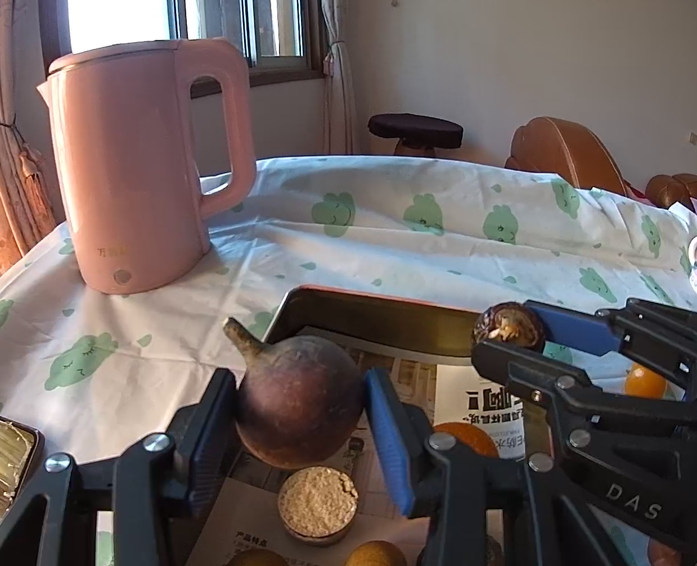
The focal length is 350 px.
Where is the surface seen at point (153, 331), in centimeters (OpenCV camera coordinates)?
(-14.5, 3.7, 22.6)

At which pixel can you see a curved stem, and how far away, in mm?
[245,342], 111 mm

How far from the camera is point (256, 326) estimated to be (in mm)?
236

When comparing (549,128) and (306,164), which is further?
(549,128)

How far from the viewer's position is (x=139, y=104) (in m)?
0.200

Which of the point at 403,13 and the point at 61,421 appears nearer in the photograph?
the point at 61,421

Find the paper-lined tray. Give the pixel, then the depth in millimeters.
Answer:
[376,306], 208 millimeters

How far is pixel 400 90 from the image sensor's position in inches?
86.42

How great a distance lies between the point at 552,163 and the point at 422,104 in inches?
49.44

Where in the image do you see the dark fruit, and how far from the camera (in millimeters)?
(508, 329), 139 millimeters

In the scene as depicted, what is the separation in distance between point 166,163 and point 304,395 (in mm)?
236

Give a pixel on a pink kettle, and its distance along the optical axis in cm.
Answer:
(145,163), 22.7 cm

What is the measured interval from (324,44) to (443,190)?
2106 mm

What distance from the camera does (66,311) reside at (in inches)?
9.15

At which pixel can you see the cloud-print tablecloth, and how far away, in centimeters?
[421,241], 33.4 centimeters

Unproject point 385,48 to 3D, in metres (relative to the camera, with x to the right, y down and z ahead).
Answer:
(0.326, -1.666, 2.041)

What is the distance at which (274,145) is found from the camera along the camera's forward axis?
169.8 centimetres

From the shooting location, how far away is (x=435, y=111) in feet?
7.253

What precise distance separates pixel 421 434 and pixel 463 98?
2.554 metres

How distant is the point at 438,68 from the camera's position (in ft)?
6.647

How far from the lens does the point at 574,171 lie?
1.067m

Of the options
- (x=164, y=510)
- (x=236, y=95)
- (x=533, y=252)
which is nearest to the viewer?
(x=164, y=510)
